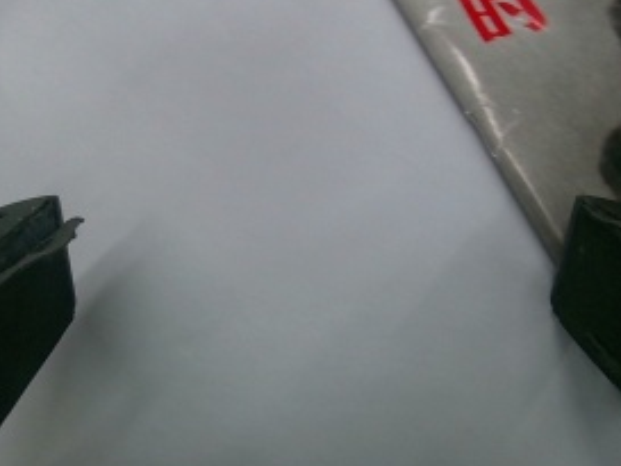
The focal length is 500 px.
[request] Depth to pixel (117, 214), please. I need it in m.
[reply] 0.11 m.
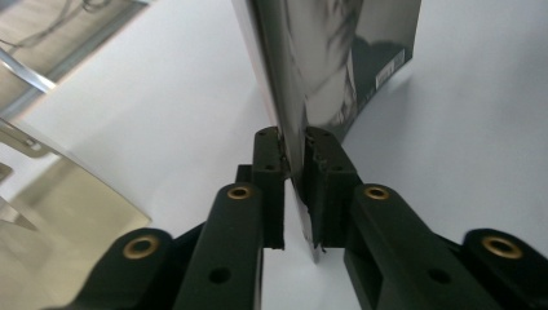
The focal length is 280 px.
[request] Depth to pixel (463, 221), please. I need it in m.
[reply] 0.20 m.
